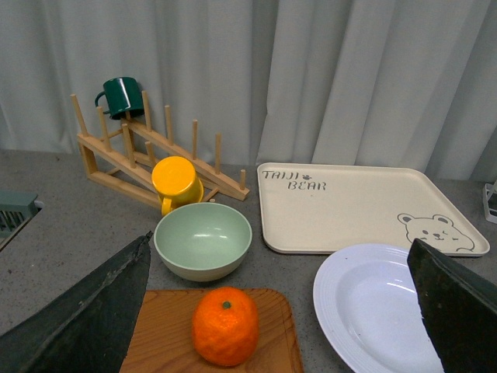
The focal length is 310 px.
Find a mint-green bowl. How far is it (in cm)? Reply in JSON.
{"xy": [203, 240], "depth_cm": 48.9}
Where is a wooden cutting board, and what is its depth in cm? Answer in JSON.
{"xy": [161, 346], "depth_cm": 34.5}
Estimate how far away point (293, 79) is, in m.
0.60
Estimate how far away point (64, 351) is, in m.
0.06
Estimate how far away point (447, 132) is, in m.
0.70
